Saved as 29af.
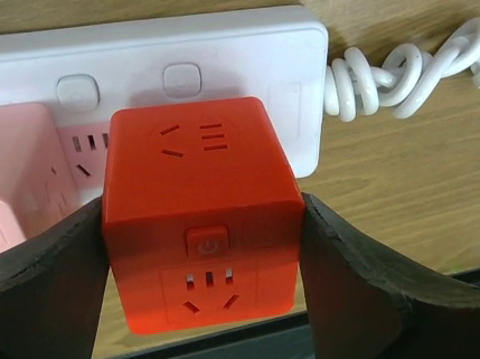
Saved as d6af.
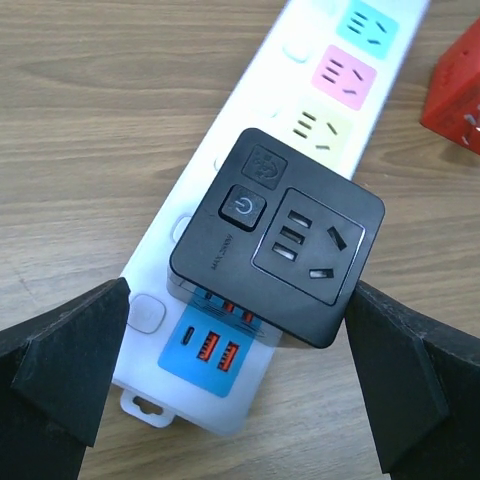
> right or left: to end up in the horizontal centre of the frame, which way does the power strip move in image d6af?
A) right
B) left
B
